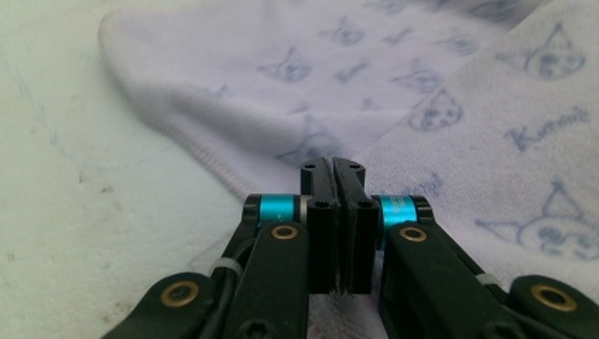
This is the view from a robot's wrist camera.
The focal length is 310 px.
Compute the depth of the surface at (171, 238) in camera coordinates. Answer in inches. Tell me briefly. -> It's about 5.1 inches away.
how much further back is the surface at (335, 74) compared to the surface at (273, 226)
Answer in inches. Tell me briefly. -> I'd say 4.4 inches.
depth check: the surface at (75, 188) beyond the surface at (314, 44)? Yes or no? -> No
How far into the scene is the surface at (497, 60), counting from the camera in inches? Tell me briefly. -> Roughly 6.0 inches from the viewpoint.
